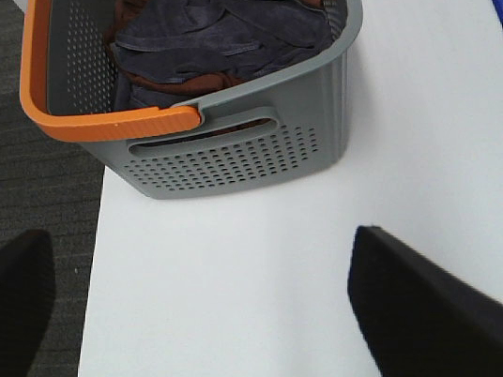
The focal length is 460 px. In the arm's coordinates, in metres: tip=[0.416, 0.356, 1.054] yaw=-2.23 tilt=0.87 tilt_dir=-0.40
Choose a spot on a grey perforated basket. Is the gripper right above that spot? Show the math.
Grey perforated basket: pixel (231, 151)
Where the gripper would land: (300, 340)
Error right in the image ≈ -0.036 m
Error up in the image ≈ 0.139 m
Image right, in the arm's axes = (cos(yaw), sin(yaw)) = (cos(-2.23), sin(-2.23)) = (-0.612, -0.790)
Image up, in the arm's axes = (-sin(yaw), cos(yaw)) = (0.790, -0.612)
Move = error right * image right + error up * image up = -0.036 * (-0.612, -0.790) + 0.139 * (0.790, -0.612) = (0.132, -0.057) m
New position = tip + move = (0.416, 0.356) + (0.132, -0.057) = (0.548, 0.299) m
Distance to move = sqrt(0.132^2 + (-0.057)^2) = 0.144 m
Lined up (within 0.02 m)? 0.144 >= 0.02, so no
